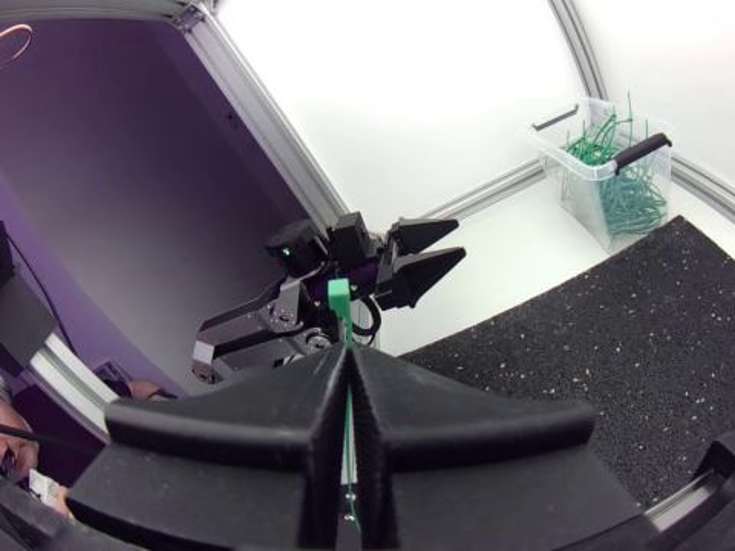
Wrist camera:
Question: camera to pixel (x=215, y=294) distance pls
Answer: about 1746 millimetres

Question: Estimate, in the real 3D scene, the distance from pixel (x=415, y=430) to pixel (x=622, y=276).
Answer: about 528 millimetres

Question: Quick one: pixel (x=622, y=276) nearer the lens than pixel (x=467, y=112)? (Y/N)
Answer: Y

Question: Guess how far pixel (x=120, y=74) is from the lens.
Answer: about 1430 millimetres

